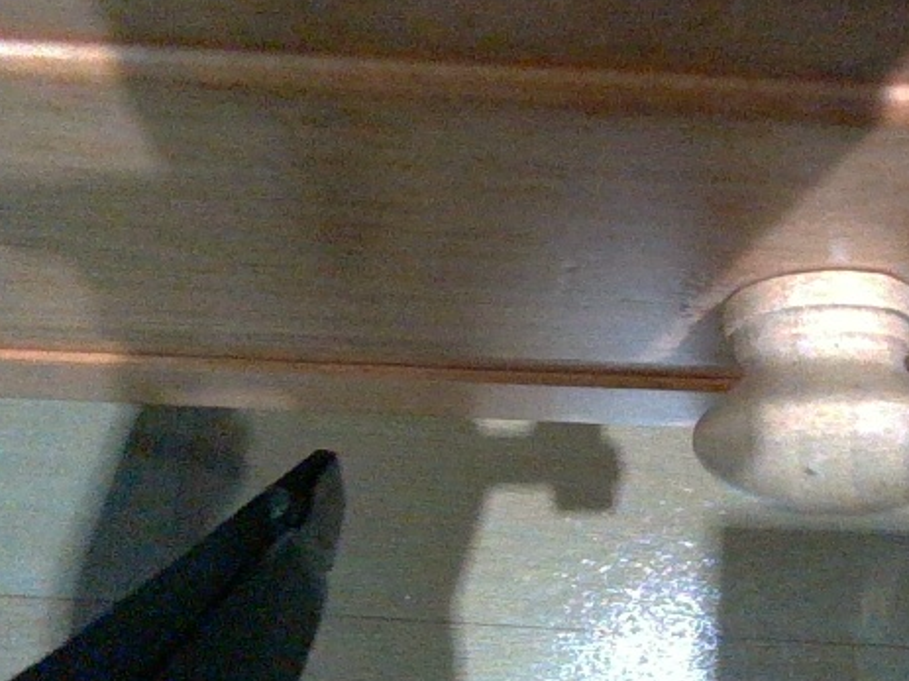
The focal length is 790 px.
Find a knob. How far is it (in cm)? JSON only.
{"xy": [835, 395], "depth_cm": 8.1}
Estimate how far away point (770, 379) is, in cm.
8.5
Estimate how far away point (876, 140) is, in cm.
6.4
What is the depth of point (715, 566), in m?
0.467
